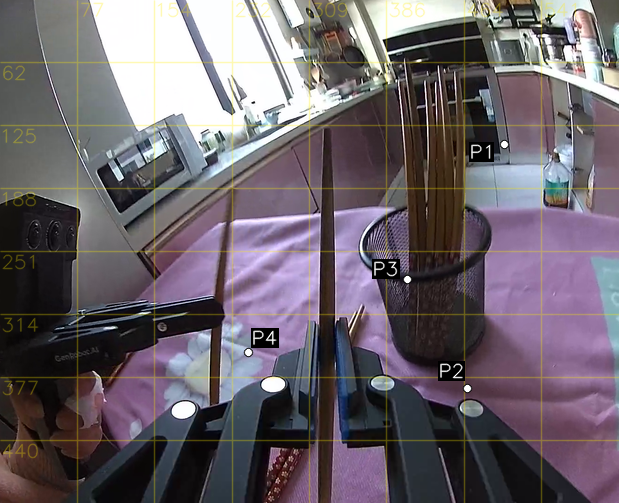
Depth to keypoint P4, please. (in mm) 280 mm
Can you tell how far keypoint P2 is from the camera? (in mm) 161 mm
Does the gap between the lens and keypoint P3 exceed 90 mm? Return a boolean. true
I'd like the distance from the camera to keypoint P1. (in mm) 1741 mm
